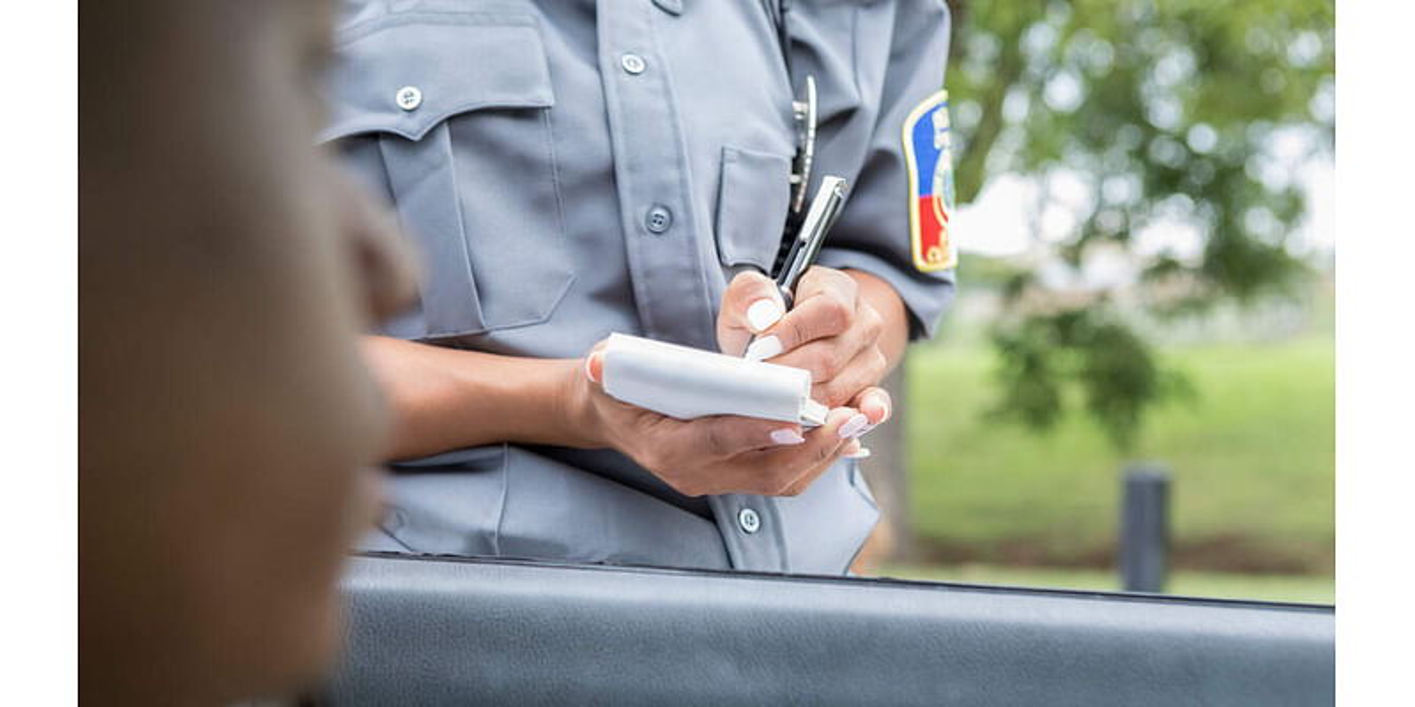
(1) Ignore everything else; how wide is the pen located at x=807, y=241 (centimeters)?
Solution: About 1.3 cm
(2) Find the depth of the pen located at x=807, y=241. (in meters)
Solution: About 0.984 m
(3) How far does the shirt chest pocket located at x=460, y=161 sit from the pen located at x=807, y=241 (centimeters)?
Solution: About 17.0 cm
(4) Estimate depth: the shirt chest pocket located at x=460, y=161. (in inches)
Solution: About 37.8 in
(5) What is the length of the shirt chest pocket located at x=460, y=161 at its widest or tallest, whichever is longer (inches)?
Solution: About 6.0 in
